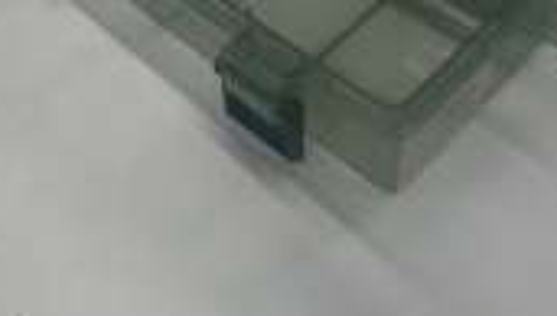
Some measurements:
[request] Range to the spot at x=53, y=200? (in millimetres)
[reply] 196
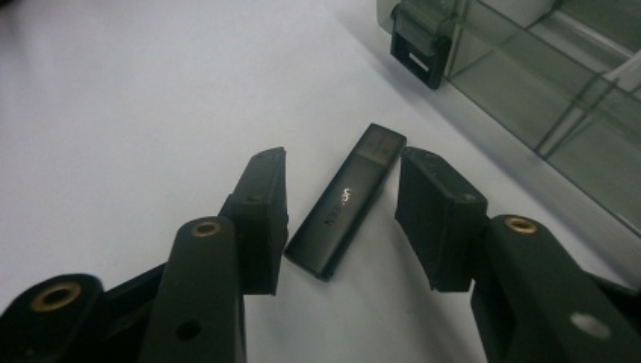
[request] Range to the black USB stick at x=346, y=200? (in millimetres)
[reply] 116
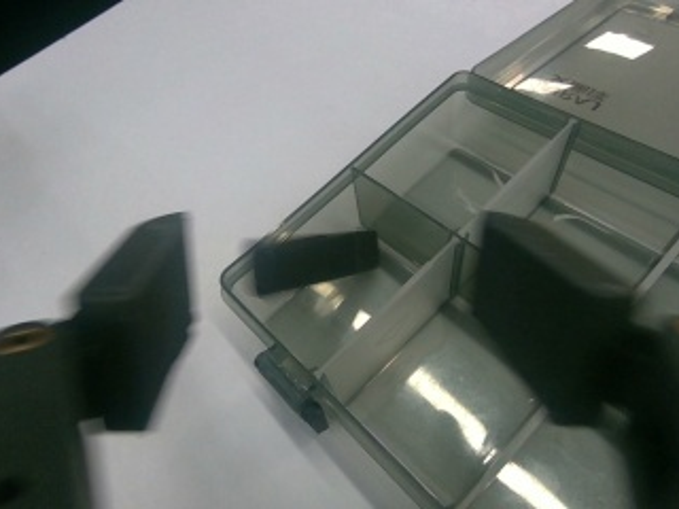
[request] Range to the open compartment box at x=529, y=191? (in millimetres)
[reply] 176
